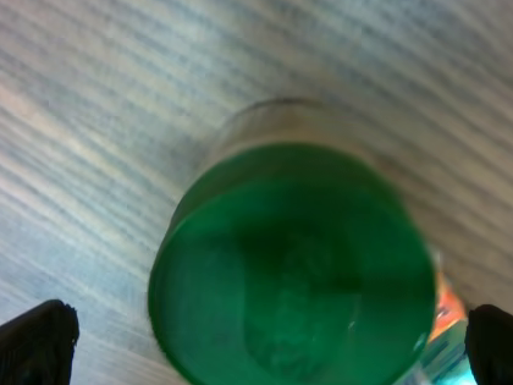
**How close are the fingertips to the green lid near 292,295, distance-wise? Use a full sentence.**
The gap from the gripper tips to the green lid near 292,295 is around 0.020 m.

